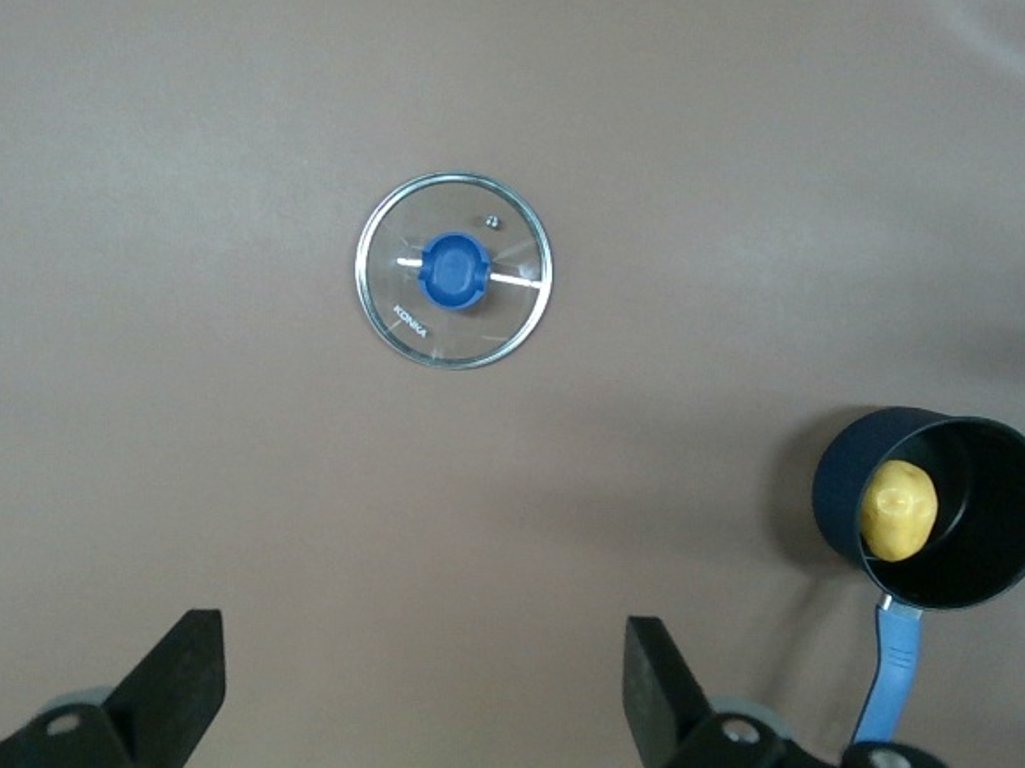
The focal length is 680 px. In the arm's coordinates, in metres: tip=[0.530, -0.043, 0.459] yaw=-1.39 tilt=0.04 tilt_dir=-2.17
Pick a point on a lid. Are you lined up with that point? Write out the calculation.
Lid: at (454, 271)
Where the gripper would land: (443, 408)
Gap right in the image: about 0.012 m
Gap up in the image: about 0.119 m
Image right, in the arm's axes = (cos(yaw), sin(yaw)) = (cos(-1.39), sin(-1.39)) = (0.180, -0.984)
Image up, in the arm's axes = (-sin(yaw), cos(yaw)) = (0.984, 0.180)
Move = gap right * image right + gap up * image up = 0.012 * (0.180, -0.984) + 0.119 * (0.984, 0.180) = (0.119, 0.010) m
New position = tip + move = (0.530, -0.043) + (0.119, 0.010) = (0.649, -0.033) m
Distance to move = sqrt(0.119^2 + 0.010^2) = 0.119 m
Lined up (within 0.02 m)? 0.119 >= 0.02, so no
